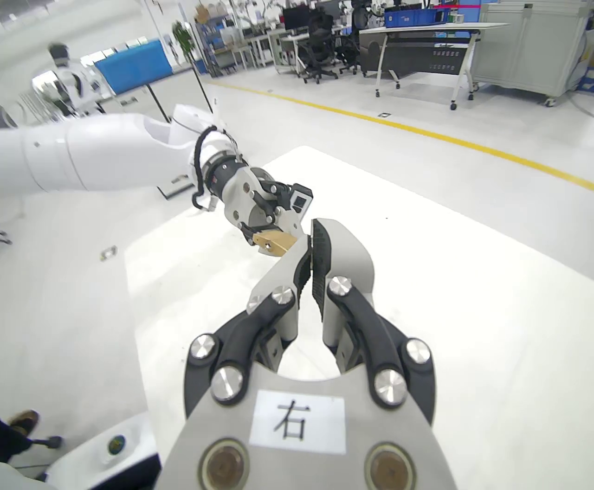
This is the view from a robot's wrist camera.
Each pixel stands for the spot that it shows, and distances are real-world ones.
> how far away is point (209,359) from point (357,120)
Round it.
About 9 feet
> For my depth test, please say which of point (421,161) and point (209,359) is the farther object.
Point (421,161)
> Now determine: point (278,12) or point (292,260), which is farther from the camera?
Point (278,12)
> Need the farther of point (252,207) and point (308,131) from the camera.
Point (308,131)
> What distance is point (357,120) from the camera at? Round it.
About 8 feet
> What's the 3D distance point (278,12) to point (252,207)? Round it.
About 23 feet
